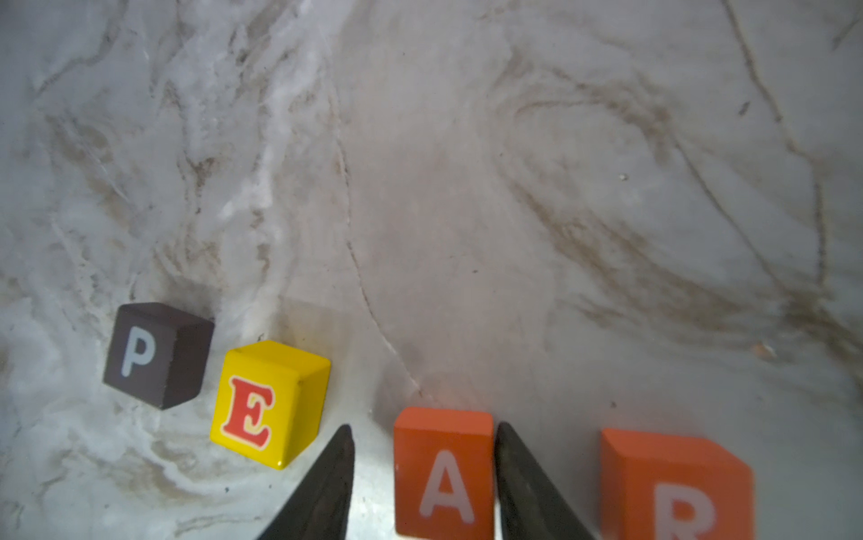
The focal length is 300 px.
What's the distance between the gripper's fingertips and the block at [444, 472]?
1.1 centimeters
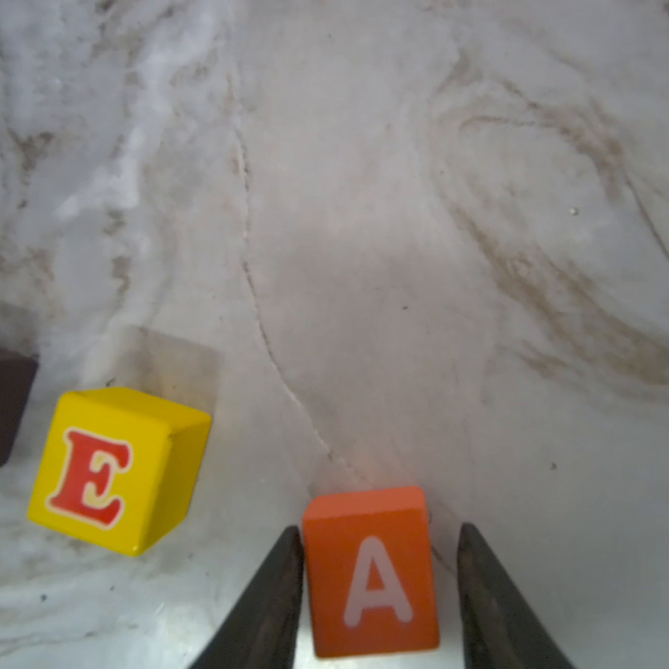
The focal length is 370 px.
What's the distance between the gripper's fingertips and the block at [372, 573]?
1.1 centimeters
